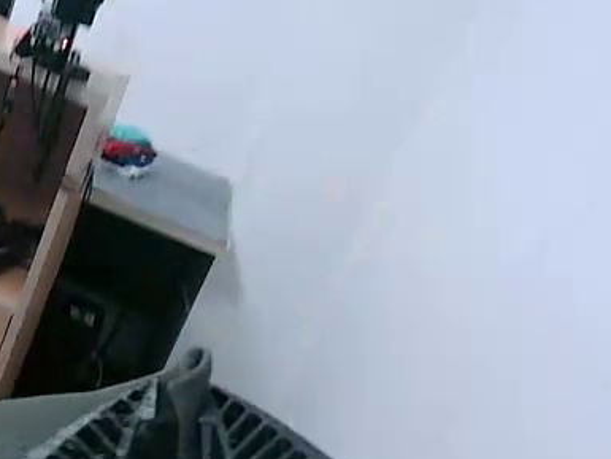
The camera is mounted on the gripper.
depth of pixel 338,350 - 1.446 meters
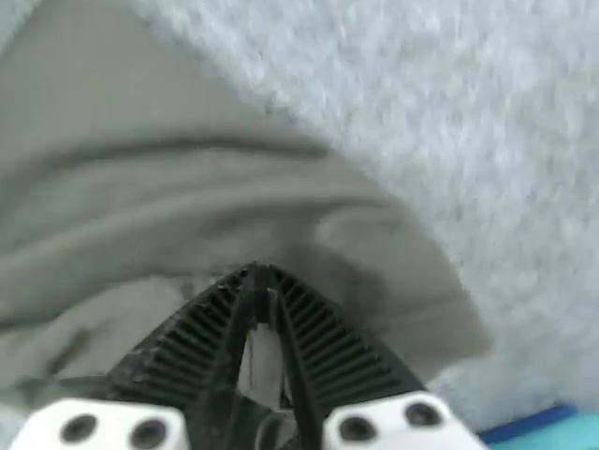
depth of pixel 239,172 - 0.152 meters
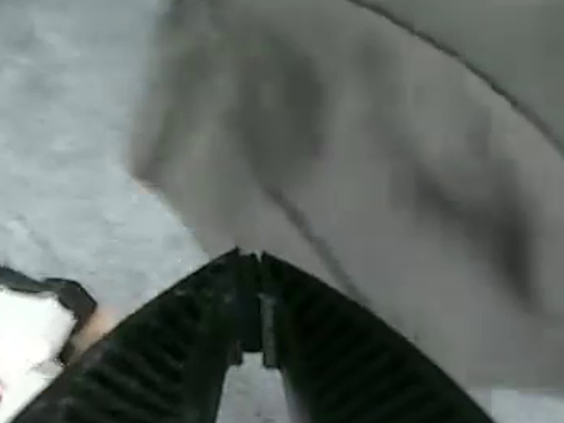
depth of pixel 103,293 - 0.210 meters
